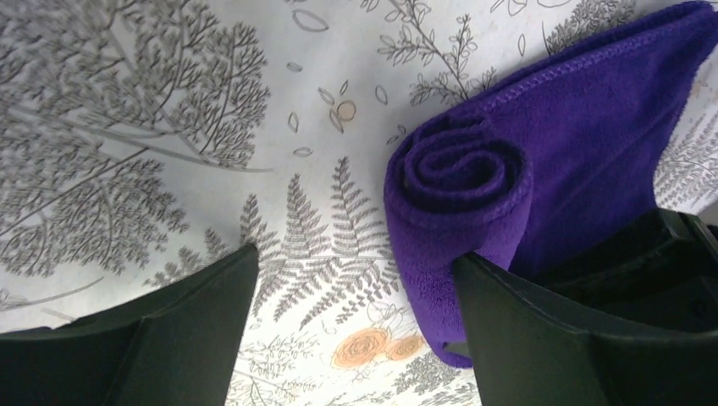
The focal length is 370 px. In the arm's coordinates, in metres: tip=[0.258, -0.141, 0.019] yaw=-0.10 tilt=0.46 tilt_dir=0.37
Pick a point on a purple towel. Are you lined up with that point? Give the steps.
Purple towel: pixel (519, 175)
Spot straight below the gripper: (339, 228)
Gap right in the picture: about 0.059 m
Gap up in the picture: about 0.034 m
Picture right, in the arm's axes = (cos(yaw), sin(yaw)) = (cos(-0.10), sin(-0.10)) = (0.995, -0.100)
Picture up, in the arm's axes = (-sin(yaw), cos(yaw)) = (0.100, 0.995)
Move = gap right * picture right + gap up * picture up = 0.059 * (0.995, -0.100) + 0.034 * (0.100, 0.995) = (0.062, 0.028) m
New position = tip + move = (0.258, -0.141) + (0.062, 0.028) = (0.320, -0.113) m
Distance to move = sqrt(0.062^2 + 0.028^2) = 0.068 m
Lined up (within 0.02 m)? 0.068 >= 0.02, so no
